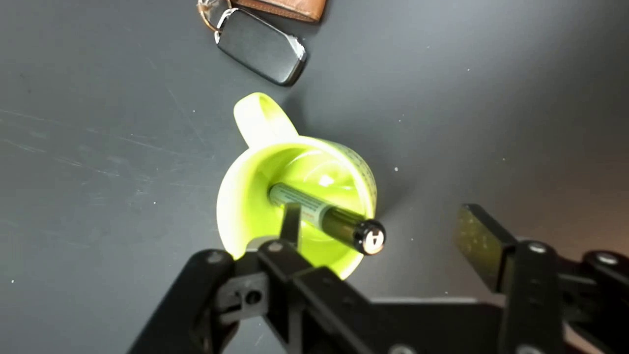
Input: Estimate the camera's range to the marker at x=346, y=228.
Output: 0.184 meters
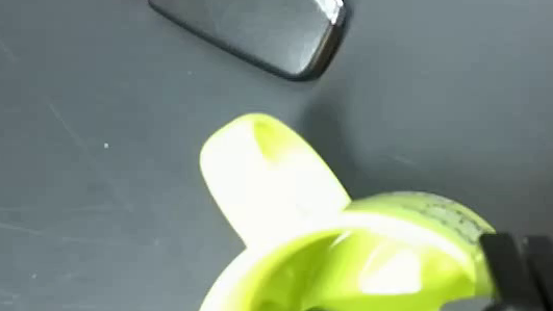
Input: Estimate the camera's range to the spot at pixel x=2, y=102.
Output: 0.318 meters
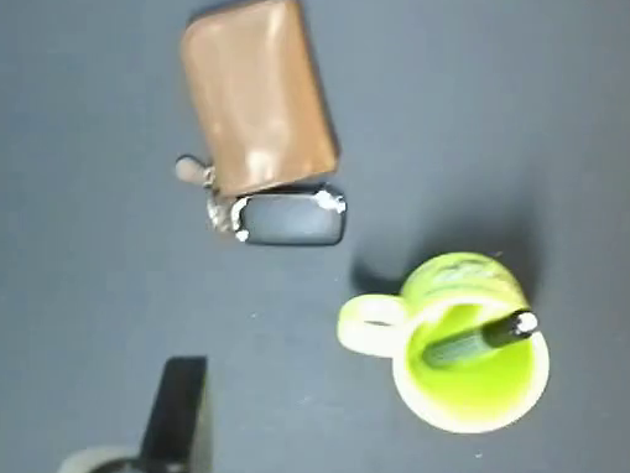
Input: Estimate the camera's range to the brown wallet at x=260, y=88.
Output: 0.567 meters
